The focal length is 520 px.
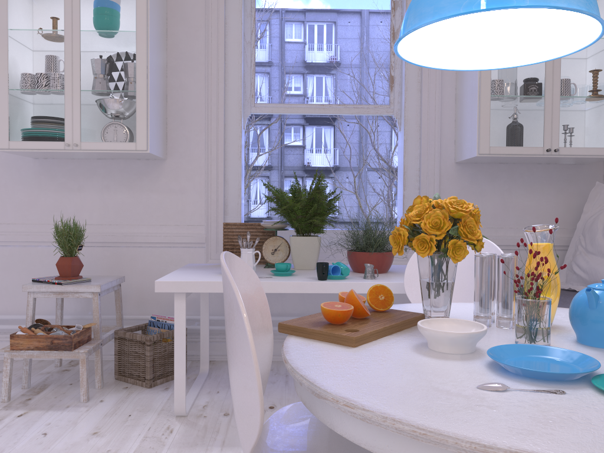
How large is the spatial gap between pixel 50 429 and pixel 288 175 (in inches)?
186

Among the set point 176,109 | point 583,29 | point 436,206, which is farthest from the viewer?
point 176,109

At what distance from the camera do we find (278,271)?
246 cm

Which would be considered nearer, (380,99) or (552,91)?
(552,91)

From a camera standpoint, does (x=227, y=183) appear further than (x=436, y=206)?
Yes

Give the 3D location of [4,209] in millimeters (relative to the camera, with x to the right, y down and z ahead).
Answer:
(-1839, -108, 3233)

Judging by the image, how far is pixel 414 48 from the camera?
1.70 metres

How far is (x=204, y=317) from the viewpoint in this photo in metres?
2.95

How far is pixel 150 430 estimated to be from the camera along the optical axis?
2188 mm

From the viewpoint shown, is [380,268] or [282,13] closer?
[380,268]

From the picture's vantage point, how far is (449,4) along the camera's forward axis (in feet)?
4.33

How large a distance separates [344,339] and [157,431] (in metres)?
1.38

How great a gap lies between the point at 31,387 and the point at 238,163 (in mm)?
1689

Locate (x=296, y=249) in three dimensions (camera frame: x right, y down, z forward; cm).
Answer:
(-3, 12, 269)

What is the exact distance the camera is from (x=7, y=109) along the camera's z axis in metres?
2.82

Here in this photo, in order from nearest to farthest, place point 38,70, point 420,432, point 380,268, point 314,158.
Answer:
point 420,432 → point 380,268 → point 38,70 → point 314,158

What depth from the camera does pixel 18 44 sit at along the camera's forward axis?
2.81m

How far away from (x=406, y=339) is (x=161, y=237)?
231cm

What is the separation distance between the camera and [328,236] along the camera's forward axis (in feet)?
10.9

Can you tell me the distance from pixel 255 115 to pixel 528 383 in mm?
5971

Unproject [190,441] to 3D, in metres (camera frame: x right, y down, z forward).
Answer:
(-0.44, 0.86, 2.09)

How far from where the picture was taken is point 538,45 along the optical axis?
1.68 m

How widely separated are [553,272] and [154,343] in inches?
80.9
